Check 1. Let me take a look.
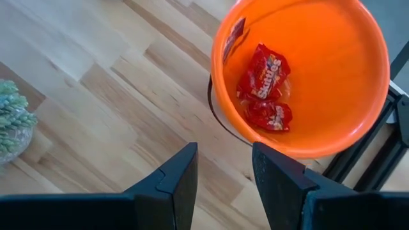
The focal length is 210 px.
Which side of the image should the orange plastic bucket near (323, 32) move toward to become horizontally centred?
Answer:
left
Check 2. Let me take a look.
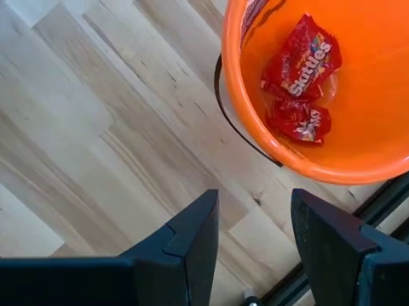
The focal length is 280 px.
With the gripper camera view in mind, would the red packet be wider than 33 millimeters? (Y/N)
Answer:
Y
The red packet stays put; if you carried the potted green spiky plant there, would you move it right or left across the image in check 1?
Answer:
right
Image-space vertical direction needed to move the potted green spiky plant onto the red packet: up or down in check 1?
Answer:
up
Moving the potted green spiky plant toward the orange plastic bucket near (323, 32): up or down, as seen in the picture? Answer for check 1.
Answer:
up
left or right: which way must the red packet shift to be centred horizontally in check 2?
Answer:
left
